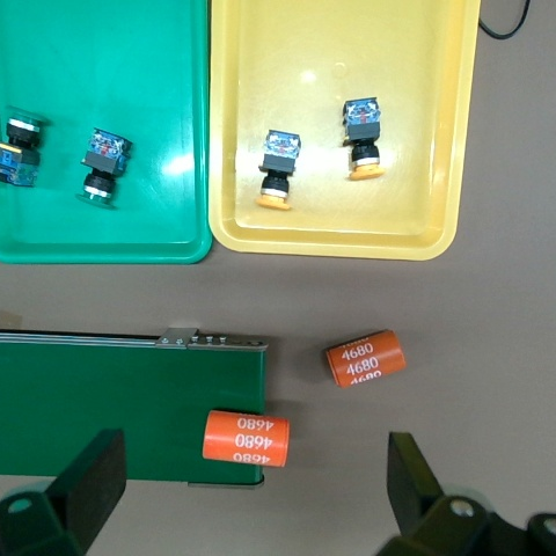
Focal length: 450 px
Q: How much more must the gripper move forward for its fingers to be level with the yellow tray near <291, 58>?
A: Approx. 34.3 centimetres.
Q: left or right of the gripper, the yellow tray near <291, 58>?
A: Right.
